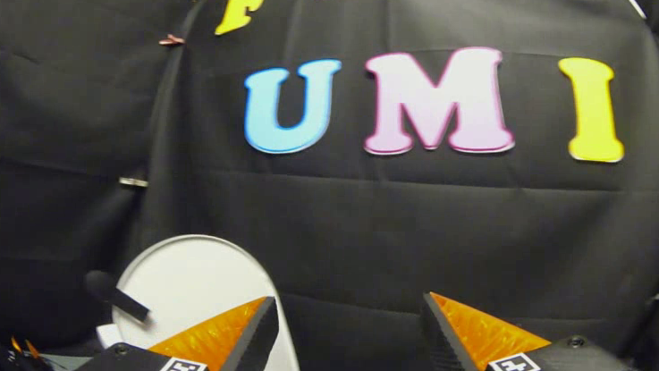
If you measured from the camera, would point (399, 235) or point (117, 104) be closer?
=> point (399, 235)
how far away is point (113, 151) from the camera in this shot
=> 98.4 cm
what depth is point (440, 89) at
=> 68.4 cm
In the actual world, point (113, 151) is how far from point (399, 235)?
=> 116.1 cm
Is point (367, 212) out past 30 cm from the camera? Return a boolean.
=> true
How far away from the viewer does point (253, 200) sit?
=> 89.9 cm
